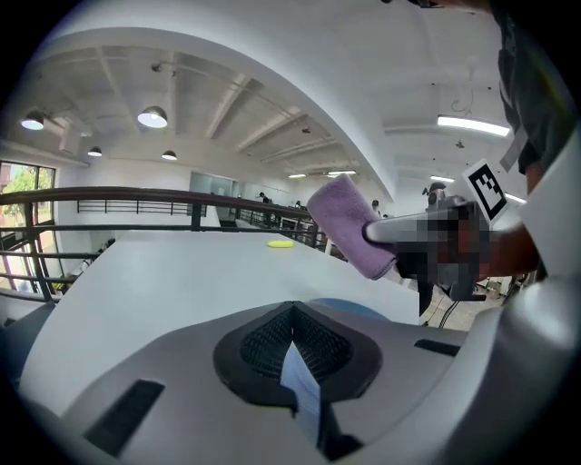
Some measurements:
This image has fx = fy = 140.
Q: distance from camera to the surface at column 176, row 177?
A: Around 455.4 centimeters.
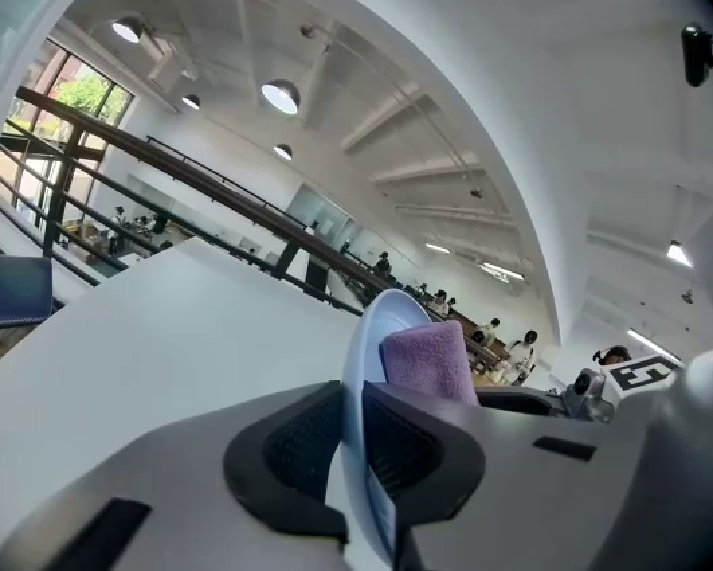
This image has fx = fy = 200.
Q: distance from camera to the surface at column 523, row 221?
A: Around 157.0 centimeters.
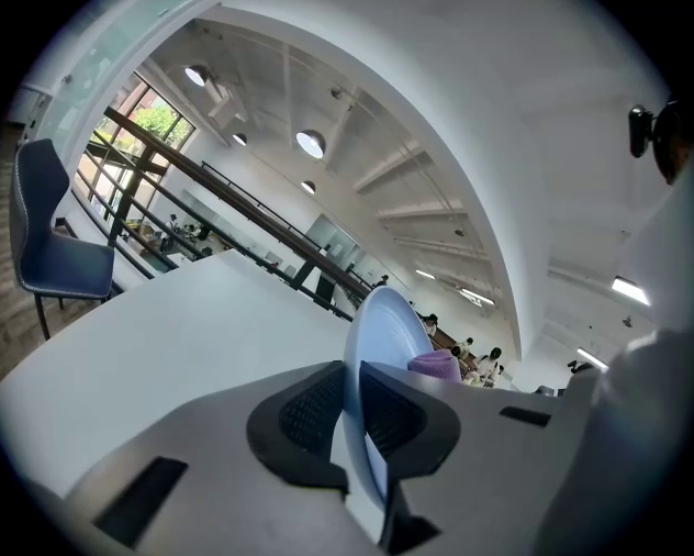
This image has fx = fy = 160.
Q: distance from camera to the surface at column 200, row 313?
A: Around 30.0 centimeters.
